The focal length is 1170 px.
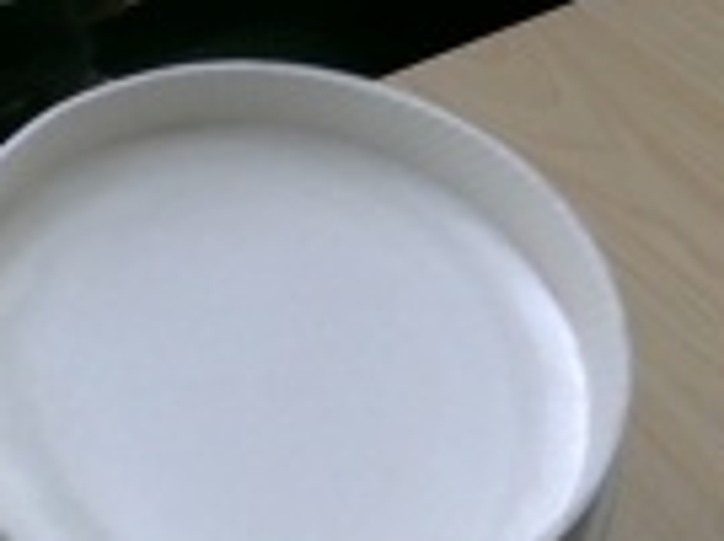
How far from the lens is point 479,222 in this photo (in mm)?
111

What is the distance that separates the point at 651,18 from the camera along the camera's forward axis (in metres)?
0.507

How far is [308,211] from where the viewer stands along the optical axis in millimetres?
109

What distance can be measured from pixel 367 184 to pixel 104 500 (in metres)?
0.040

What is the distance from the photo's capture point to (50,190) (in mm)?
104

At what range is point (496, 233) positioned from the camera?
0.111 meters

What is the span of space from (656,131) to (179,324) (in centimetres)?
36.4

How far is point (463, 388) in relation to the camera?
10.1 cm

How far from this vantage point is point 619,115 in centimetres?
45.5

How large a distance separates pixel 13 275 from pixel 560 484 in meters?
0.049

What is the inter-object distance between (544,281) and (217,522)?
38mm

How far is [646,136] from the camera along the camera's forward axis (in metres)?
0.440

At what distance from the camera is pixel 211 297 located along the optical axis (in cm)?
10.2

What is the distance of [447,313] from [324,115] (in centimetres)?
2.3

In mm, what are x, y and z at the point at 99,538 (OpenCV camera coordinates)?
(-20, 21, 86)

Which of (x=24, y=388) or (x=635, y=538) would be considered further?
(x=635, y=538)

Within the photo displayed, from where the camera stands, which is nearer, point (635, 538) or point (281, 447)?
point (281, 447)

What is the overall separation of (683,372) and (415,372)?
0.834 ft

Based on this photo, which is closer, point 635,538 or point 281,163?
point 281,163

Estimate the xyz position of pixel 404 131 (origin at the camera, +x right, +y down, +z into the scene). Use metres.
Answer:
(0.004, -0.013, 0.113)

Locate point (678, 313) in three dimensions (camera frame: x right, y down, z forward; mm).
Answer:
(91, 14, 361)
